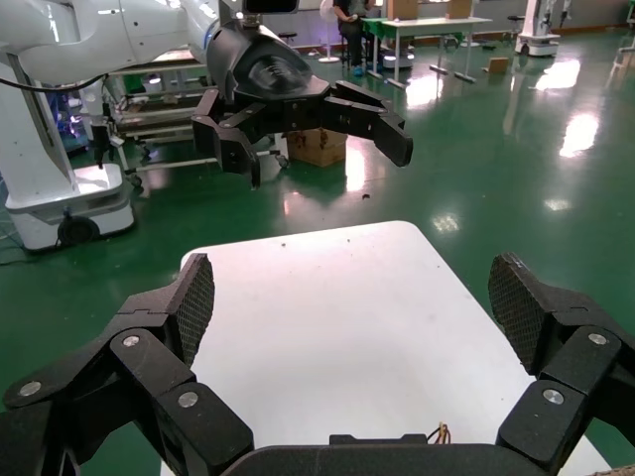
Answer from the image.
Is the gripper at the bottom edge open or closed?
The gripper is open, with its two black fingers spread wide apart.
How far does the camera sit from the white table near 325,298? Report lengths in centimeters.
83 cm
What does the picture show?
A black gripper is held over an empty white tabletop, with a white robot arm and its black gripper at the upper left, in a room with a shiny green floor, cardboard boxes and a seated person in the background.
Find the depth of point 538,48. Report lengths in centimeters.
584 cm
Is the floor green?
Yes, it's green.
